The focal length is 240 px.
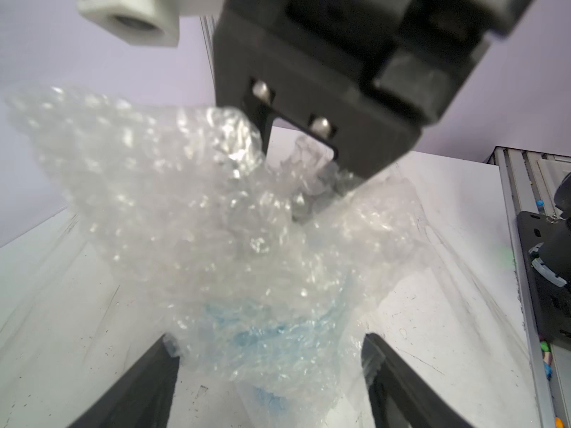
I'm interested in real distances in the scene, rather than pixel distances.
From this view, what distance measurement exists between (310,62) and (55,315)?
0.417m

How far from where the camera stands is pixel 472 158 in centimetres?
55.6

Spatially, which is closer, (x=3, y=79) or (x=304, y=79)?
(x=304, y=79)

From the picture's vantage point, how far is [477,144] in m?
0.536

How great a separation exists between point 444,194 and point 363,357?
42.6cm

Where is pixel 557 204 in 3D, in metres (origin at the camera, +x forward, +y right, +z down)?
(0.285, 0.308, -0.010)

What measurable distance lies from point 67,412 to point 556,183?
76.0 centimetres

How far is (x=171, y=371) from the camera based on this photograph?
0.263 ft

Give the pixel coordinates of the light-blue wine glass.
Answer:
(262,341)

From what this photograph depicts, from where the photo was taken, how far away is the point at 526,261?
0.324m

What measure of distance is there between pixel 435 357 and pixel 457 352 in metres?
0.024

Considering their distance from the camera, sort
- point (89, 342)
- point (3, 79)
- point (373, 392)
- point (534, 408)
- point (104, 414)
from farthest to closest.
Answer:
1. point (3, 79)
2. point (89, 342)
3. point (534, 408)
4. point (373, 392)
5. point (104, 414)

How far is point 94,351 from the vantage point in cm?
26.4

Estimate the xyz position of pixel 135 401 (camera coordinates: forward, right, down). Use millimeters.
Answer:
(64, -41, 48)

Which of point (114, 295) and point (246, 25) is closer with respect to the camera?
point (246, 25)

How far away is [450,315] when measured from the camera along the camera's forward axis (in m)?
0.281

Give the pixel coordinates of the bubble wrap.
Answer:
[157,192]

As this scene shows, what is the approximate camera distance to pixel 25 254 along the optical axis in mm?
372

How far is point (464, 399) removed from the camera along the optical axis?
8.97 inches
